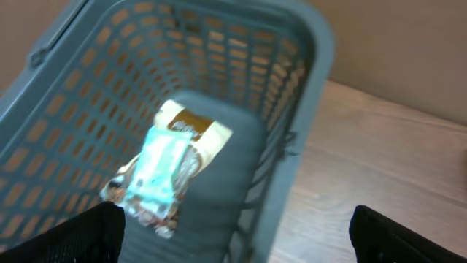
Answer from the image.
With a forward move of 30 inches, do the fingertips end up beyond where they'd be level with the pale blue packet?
yep

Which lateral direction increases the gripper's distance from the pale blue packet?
right

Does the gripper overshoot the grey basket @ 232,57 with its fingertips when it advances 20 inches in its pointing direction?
yep

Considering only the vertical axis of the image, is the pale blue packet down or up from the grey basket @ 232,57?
down

